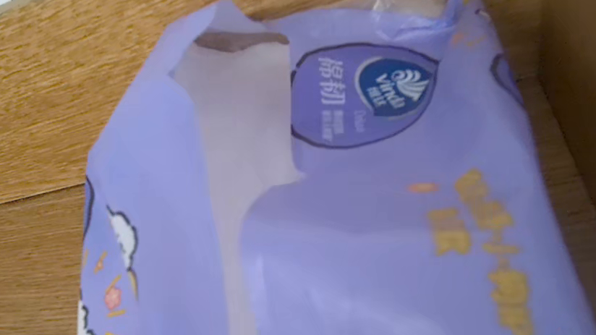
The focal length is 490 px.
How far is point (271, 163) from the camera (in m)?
0.104
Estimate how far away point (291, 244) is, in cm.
8.7
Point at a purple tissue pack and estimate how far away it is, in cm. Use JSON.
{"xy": [351, 268], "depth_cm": 8.2}
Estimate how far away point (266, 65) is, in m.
0.127
